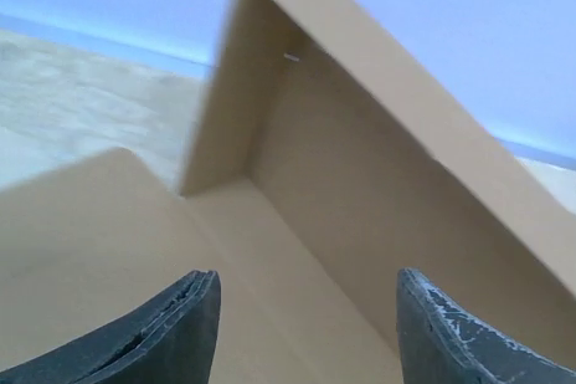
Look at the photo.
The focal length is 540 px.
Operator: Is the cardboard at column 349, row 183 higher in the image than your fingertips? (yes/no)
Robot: yes
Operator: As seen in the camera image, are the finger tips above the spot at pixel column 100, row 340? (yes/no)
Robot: yes
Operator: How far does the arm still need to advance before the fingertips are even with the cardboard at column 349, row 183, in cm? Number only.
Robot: 15.8
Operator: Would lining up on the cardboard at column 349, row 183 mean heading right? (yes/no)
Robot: yes
